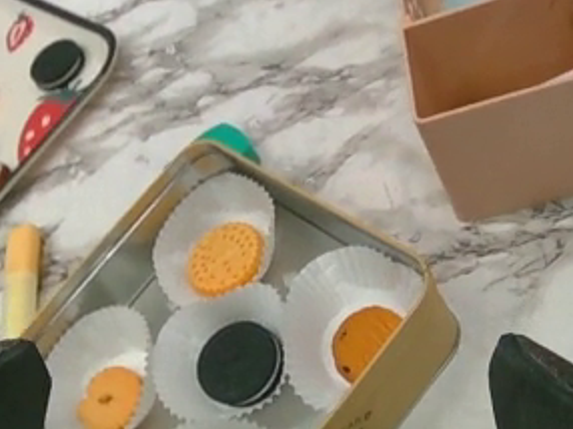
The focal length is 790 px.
1. Seen from the camera, does reaching the black cookie seen at (241, 359) from its right put the hand between the orange cookie seen at (367, 329) and the black cookie seen at (241, 359)?
Yes.
2. If the orange cookie seen at (367, 329) were spun around to face directly away from the black cookie seen at (241, 359), which side of the picture would it be facing, right or left?
Right.
